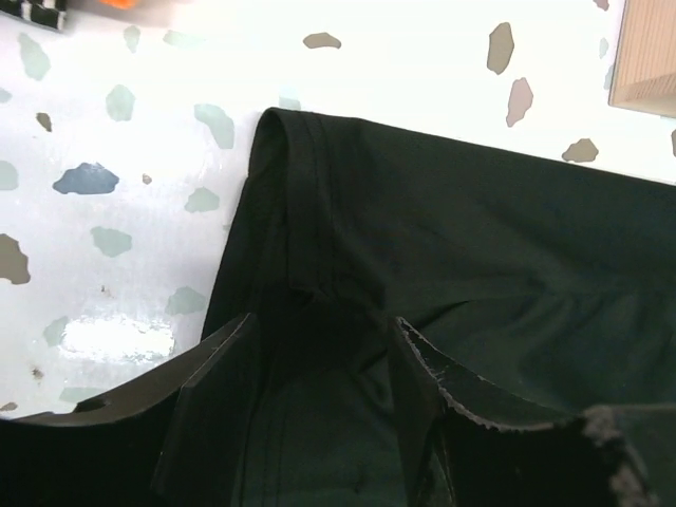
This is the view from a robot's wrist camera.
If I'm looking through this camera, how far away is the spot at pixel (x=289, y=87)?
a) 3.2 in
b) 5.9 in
b
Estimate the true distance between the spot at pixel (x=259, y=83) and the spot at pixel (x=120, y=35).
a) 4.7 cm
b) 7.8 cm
a
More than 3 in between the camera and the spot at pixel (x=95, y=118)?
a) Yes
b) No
a
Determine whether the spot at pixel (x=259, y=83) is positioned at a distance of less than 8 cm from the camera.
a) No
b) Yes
a
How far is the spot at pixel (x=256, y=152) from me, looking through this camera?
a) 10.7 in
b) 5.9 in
b
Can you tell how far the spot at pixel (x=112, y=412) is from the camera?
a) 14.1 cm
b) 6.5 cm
b
